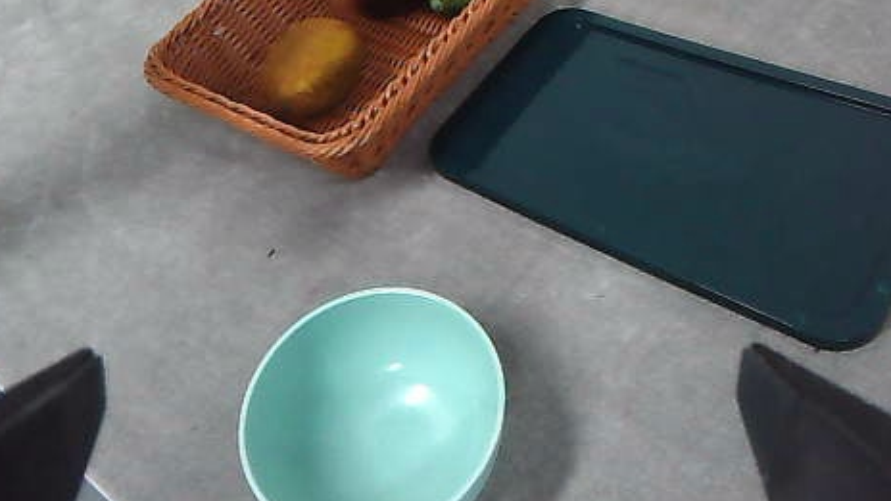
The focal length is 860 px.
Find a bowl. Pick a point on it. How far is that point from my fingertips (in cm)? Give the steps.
Where the fingertips would meet: at (427, 374), depth ~ 12.3 cm
Bowl: at (373, 404), depth ~ 42.7 cm
Forward = object depth - fingertip depth = 42.7 - 12.3 = 30.4 cm
Right of the fingertips ~ -2.4 cm
Down from the fingertips ~ 8.8 cm
Total distance = sqrt(forward**2 + right**2 + down**2) = sqrt(30.4**2 + (-2.4)**2 + 8.8**2) = 31.7 cm
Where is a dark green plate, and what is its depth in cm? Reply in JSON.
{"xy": [782, 192], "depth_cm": 46.5}
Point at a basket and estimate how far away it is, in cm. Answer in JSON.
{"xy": [206, 62], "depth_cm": 59.4}
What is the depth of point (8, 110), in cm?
66.8
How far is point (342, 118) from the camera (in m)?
0.558
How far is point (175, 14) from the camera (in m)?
0.705
